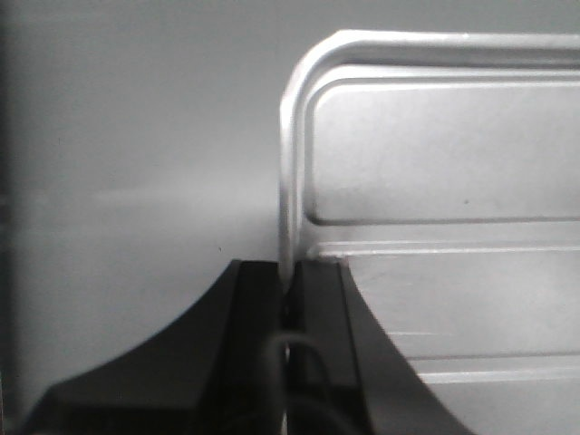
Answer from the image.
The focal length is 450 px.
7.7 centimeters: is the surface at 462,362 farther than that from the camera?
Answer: Yep
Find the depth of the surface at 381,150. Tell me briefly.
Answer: Close to 13 centimeters.
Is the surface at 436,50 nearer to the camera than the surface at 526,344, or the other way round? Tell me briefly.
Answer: The surface at 436,50 sits closer.
